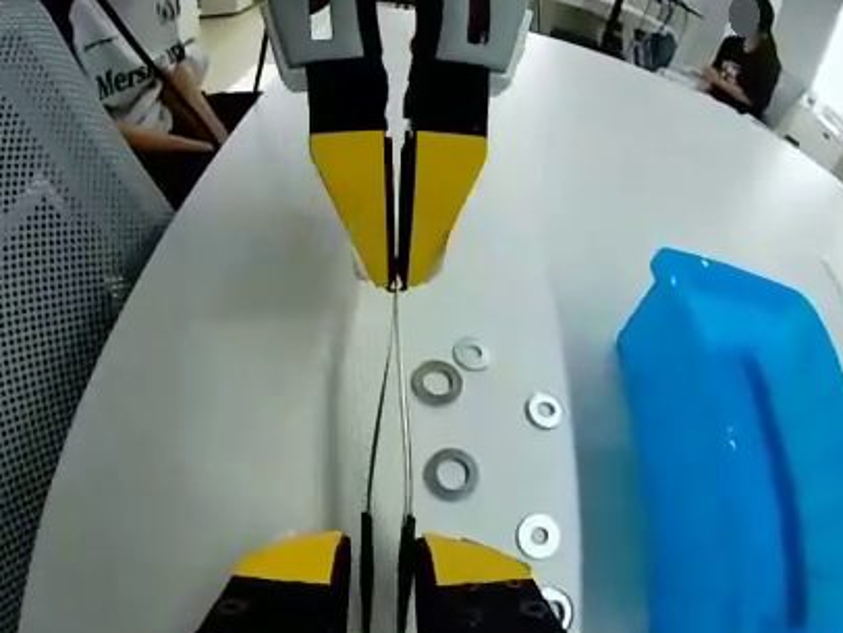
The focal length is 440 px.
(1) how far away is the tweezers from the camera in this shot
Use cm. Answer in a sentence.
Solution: The distance from the camera to the tweezers is 15.6 cm.
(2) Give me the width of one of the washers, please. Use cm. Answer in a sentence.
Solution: The real width of one of the washers is roughly 1.9 cm.
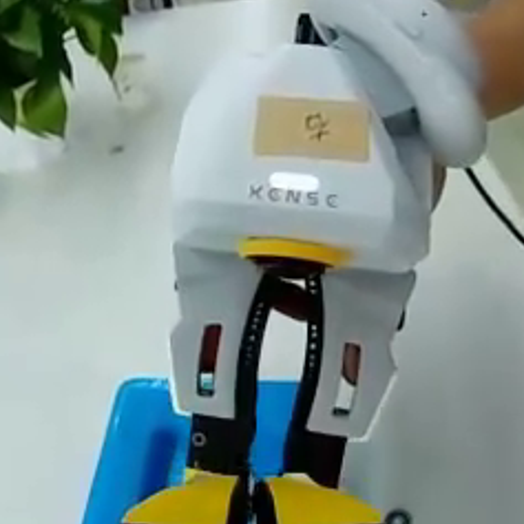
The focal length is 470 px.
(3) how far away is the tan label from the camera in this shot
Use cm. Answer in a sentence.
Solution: The distance from the camera to the tan label is 10.0 cm.
